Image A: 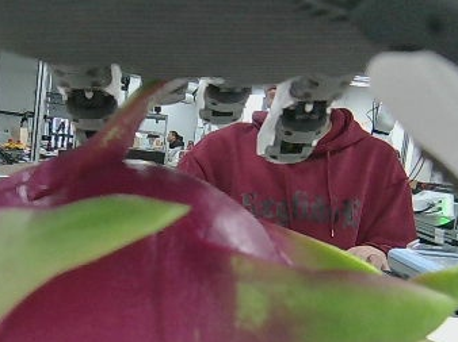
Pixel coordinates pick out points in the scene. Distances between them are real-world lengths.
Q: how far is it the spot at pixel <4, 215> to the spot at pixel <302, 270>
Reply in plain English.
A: Estimated: 6.5 cm.
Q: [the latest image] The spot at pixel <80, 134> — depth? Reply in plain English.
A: It's about 16.4 cm away.
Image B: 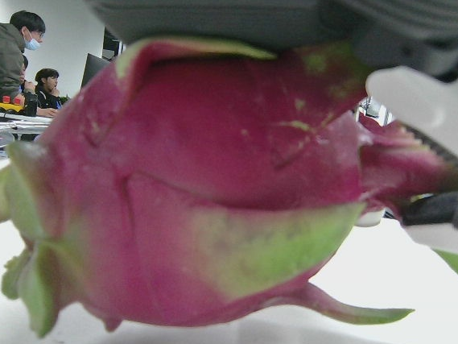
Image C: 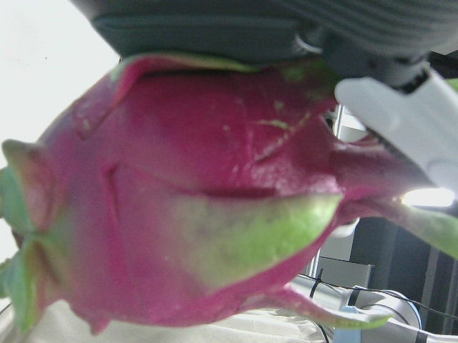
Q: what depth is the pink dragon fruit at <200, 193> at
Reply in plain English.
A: Depth: 9.2 cm.
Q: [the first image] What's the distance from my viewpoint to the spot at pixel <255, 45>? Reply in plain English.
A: About 9.9 cm from the camera.
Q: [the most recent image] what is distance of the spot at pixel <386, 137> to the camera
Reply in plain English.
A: Approximately 8.9 cm.
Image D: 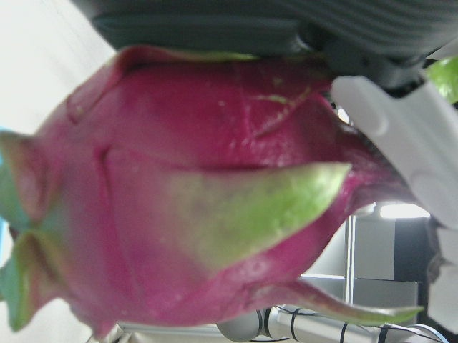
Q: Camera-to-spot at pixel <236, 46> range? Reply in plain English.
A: Looks like 8.5 cm.
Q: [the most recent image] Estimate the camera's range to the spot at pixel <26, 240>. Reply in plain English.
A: Roughly 9.9 cm.
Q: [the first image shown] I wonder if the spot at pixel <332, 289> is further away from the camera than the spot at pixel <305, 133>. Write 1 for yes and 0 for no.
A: 0
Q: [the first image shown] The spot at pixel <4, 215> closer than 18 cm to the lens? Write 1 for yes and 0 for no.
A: 1
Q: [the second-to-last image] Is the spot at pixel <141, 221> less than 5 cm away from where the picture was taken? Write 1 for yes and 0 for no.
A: 0
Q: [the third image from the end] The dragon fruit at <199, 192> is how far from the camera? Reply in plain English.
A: It's roughly 9.1 cm from the lens.
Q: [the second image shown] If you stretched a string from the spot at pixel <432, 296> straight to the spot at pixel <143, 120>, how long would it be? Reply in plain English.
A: I get 23.2 cm.
